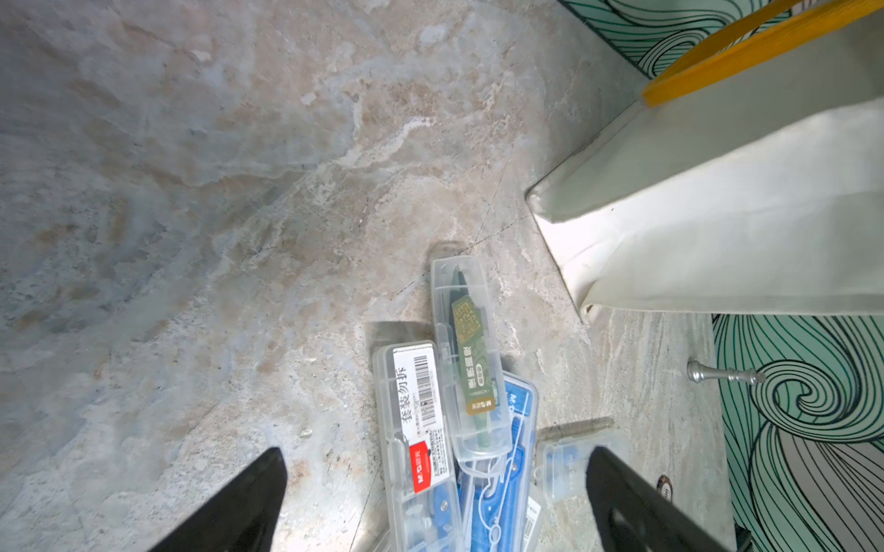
For the fingertips to be even with the cases @ (420, 420), the arm must advance seven centimetres.
For the fingertips to be even with the off-white canvas bag @ (718, 215), the arm must advance sixteen centimetres.
For the TCP to aim directly at the off-white canvas bag @ (718, 215), the required in-plane correction is twenty-one centimetres right and three centimetres up.
The arm's lateral step to align the jaws with the cases @ (420, 420) is one centimetre left.
